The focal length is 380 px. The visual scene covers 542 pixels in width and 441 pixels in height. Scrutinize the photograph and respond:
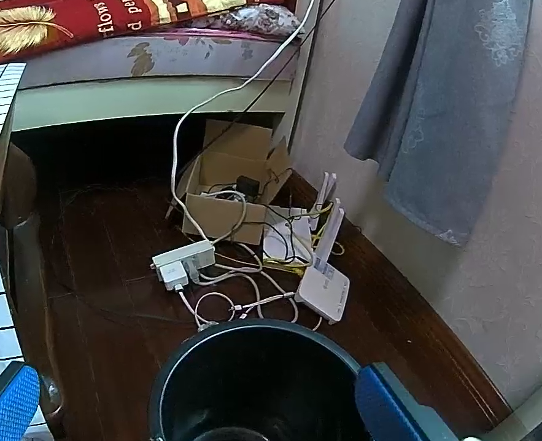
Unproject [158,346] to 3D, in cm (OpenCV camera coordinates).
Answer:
(-20.3, 23.0, 64.1)

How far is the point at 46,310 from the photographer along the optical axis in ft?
1.756

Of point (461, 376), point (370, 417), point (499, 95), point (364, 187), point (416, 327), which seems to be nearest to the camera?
point (370, 417)

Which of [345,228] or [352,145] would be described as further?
[345,228]

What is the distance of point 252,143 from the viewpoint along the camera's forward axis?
107.8cm

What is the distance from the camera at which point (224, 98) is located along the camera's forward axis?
0.946m

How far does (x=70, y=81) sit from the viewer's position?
69.5 centimetres

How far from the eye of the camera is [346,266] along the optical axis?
952 mm

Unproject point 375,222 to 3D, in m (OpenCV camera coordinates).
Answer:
(0.262, 0.002, 0.921)

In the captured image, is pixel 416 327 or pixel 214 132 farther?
pixel 214 132

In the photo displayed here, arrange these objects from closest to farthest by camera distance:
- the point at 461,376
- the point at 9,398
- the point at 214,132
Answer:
1. the point at 9,398
2. the point at 461,376
3. the point at 214,132

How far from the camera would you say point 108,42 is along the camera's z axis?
69.3 centimetres

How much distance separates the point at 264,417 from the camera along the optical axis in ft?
1.672

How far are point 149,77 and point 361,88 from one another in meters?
0.510

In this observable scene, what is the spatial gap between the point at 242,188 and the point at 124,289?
0.470 metres

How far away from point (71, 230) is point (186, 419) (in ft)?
1.998

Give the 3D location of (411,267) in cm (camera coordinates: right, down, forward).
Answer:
(33.1, 10.1, 83.5)

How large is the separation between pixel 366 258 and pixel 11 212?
2.779 feet

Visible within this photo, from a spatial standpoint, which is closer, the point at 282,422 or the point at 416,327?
the point at 282,422

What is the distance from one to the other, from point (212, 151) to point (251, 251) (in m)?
0.344

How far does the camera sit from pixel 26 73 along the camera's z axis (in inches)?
24.49

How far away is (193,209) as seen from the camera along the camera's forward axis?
2.864 feet

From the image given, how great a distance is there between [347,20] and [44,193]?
96.7 centimetres
